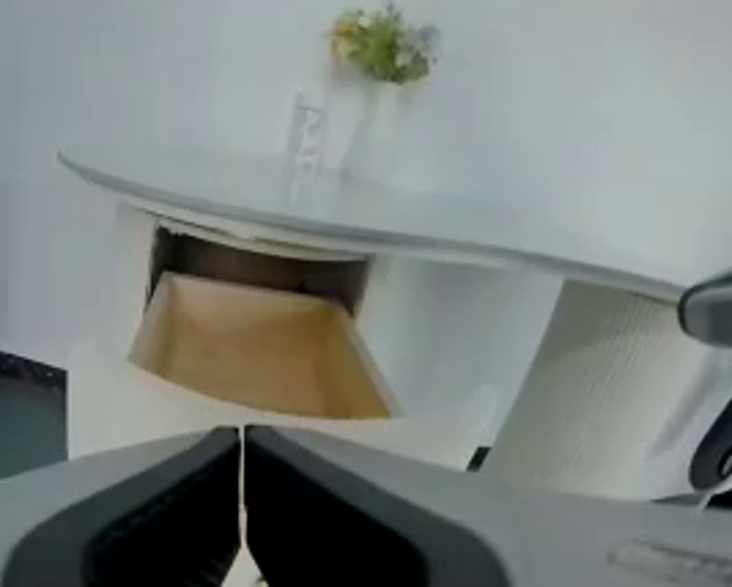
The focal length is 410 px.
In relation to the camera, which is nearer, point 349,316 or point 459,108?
point 349,316

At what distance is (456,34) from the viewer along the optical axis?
0.876 meters

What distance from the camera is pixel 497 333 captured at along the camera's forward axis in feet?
3.884

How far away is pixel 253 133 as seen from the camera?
850 millimetres

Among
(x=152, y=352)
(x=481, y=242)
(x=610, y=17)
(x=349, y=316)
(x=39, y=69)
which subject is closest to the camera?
(x=152, y=352)

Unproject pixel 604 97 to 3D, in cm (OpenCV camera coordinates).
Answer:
(66.3, -49.0, 101.9)

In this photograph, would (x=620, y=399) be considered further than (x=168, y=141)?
No

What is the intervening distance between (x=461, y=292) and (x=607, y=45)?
76.9 cm

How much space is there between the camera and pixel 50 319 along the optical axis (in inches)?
35.22

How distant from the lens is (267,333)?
51.0cm

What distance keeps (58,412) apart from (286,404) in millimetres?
882

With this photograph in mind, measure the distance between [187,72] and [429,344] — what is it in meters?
0.906

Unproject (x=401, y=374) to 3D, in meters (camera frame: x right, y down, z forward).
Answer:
(0.099, 0.219, 1.159)

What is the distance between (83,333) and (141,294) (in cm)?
69.4

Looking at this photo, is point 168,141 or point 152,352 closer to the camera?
point 152,352

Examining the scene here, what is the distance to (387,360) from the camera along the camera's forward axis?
113.0 centimetres

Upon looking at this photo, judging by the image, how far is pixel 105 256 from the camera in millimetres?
870

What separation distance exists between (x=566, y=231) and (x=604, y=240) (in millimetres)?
146

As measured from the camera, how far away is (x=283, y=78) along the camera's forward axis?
0.823 meters

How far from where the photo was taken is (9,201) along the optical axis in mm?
759

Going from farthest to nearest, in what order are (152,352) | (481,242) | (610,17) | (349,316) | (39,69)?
(610,17)
(39,69)
(349,316)
(481,242)
(152,352)

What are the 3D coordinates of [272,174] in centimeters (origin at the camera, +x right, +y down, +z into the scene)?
(-16.4, -21.6, 71.6)

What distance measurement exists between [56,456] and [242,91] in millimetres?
992
